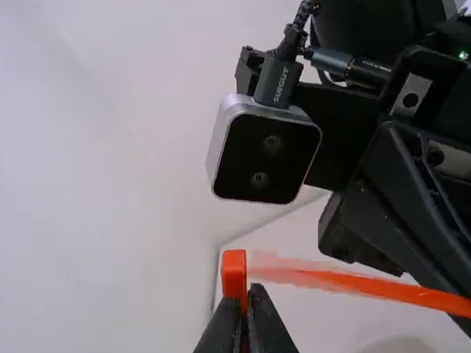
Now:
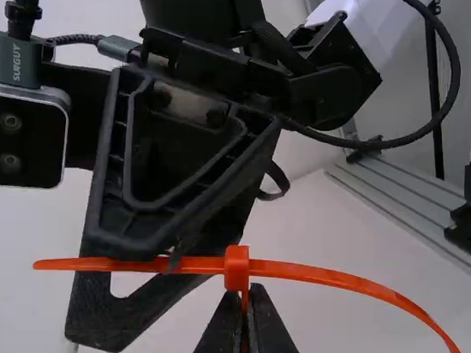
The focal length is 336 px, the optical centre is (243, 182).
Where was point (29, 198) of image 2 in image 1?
[166, 182]
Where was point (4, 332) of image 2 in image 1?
[165, 289]
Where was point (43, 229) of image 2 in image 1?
[178, 207]
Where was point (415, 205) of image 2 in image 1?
out of view
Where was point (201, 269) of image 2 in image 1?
moved
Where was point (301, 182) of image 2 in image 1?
hidden
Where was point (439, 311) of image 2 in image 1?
out of view
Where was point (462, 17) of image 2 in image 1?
out of view
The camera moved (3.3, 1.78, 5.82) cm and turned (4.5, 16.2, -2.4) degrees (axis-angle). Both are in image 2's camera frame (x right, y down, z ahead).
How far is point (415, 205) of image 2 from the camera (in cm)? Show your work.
Same point in image 1: out of view, so can't triangulate
Estimated depth ~ 61.7 cm
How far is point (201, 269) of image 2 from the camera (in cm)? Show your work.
Same point in image 1: it moved, so can't triangulate
Estimated depth ~ 9.0 cm
